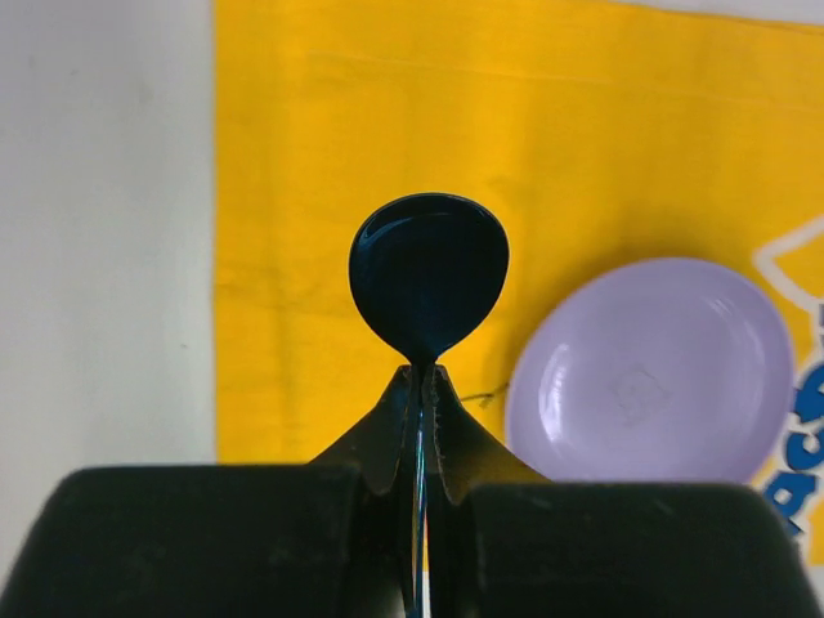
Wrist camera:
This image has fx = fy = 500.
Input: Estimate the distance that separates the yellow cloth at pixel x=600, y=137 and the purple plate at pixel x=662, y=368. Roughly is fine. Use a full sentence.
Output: The straight-line distance between the yellow cloth at pixel x=600, y=137 and the purple plate at pixel x=662, y=368 is 16 centimetres.
